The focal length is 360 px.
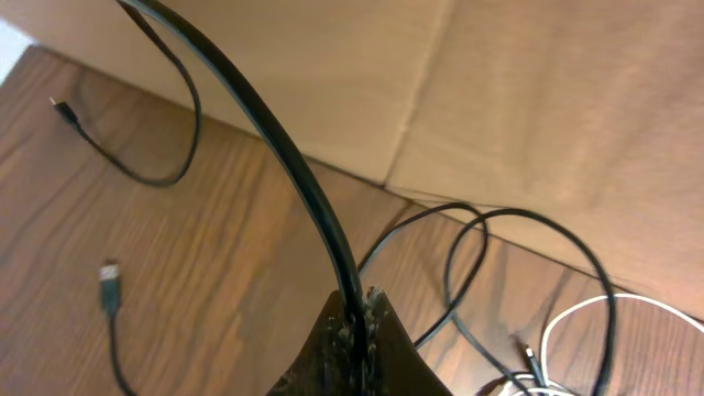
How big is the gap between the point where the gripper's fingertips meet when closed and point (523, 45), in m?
0.108

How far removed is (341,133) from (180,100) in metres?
0.197

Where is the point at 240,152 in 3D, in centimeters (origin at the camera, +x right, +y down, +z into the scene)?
(-10.8, -4.4, 35.7)

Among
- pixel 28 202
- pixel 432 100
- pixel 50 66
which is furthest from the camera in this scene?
pixel 50 66

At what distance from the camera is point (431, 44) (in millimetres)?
137

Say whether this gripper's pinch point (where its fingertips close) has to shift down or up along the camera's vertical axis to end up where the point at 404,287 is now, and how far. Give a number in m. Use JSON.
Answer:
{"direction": "down", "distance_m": 0.049}

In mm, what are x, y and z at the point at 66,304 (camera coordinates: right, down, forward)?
(-261, 100, 326)

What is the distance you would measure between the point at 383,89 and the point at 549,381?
29.7 cm

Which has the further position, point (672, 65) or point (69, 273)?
point (69, 273)

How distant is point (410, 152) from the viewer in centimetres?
24.0

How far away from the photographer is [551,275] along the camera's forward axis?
33.0 centimetres

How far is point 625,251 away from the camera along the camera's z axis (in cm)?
24.9

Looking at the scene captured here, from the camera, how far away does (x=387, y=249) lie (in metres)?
0.335

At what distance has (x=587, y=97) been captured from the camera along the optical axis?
13.1 centimetres

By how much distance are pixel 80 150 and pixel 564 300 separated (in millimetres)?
493

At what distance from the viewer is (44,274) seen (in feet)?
1.089

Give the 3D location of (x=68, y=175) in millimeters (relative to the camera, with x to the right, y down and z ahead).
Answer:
(-280, -21, 353)

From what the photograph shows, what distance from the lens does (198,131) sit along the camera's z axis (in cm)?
36.1

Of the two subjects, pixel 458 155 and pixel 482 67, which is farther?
pixel 458 155

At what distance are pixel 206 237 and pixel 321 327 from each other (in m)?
0.295

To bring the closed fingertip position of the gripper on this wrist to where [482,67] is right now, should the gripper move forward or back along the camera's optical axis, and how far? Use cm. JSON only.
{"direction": "forward", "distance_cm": 4.3}

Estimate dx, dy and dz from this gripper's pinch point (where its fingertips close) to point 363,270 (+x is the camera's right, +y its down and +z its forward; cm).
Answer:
(1.4, 3.3, 23.3)

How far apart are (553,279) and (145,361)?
0.378 metres

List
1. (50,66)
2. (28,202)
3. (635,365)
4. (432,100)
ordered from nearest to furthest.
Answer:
(432,100)
(635,365)
(28,202)
(50,66)

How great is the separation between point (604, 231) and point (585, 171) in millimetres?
82

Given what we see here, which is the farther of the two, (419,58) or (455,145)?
(455,145)

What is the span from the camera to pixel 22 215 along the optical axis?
344mm
